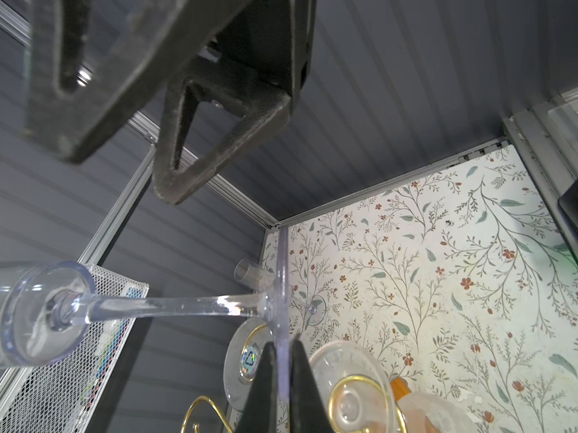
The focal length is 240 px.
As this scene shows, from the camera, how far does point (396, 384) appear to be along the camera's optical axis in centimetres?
41.9

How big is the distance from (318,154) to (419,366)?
0.500 meters

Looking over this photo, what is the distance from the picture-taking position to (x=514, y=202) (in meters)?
0.449

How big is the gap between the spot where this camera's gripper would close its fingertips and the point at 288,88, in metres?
0.115

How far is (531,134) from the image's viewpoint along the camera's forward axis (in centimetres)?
49.4

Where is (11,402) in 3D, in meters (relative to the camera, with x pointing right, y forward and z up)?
(-0.431, 0.363, -0.270)

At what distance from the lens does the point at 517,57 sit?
1.475ft

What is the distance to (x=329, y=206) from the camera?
80.4 cm

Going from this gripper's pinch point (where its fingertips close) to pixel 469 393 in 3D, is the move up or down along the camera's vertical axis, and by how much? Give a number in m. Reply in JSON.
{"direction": "down", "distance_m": 0.196}

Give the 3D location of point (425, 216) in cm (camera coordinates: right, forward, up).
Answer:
(30.1, 54.6, 0.0)

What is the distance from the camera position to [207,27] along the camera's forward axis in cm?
6.3

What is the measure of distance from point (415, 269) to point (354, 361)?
0.404 metres

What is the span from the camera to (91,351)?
0.424 metres

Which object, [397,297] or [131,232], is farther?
[131,232]

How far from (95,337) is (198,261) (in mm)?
306

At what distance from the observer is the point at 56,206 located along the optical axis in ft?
1.624

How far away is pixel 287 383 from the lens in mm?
71

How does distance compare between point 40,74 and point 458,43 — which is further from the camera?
point 458,43

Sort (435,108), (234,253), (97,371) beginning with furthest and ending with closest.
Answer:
(234,253) > (435,108) > (97,371)

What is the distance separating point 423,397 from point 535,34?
0.593 metres

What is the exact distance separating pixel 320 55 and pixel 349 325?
529mm

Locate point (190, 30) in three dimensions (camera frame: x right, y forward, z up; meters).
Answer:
(-0.025, 0.061, 0.044)

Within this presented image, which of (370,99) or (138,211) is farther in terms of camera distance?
(138,211)

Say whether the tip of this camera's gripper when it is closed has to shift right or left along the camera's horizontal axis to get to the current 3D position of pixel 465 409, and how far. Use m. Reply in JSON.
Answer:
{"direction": "right", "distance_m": 0.263}

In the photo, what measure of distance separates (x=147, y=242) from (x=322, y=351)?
1.928 feet

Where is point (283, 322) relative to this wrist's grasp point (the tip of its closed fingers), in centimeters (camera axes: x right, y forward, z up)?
(0.1, -0.4, 1.5)

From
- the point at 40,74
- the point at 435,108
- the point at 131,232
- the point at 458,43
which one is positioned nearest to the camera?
the point at 40,74
